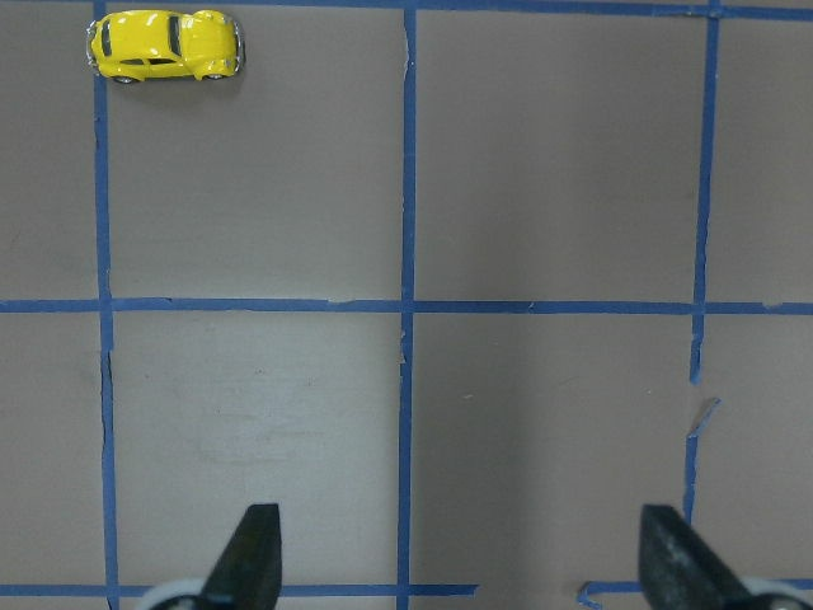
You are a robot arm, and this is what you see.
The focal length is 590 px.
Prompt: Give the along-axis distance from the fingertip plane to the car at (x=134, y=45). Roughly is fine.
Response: about 29 centimetres

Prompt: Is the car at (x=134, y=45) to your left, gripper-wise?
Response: yes

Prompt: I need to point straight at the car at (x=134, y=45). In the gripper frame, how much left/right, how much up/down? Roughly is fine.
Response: 21 centimetres to the left, 22 centimetres up

